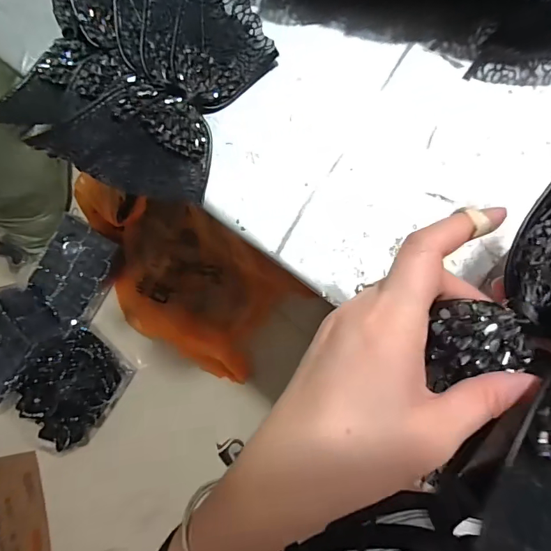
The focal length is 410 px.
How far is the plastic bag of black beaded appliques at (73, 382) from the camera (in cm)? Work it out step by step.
Edge pixels: (113, 347), (40, 440)
Actual size: about 29.7 cm
Apparent size = sqrt((113 - 40)^2 + (440 - 347)^2) = 118 px
Depth = focal length * actual size / apparent size = 410 * 29.7 / 118 = 103.2 cm
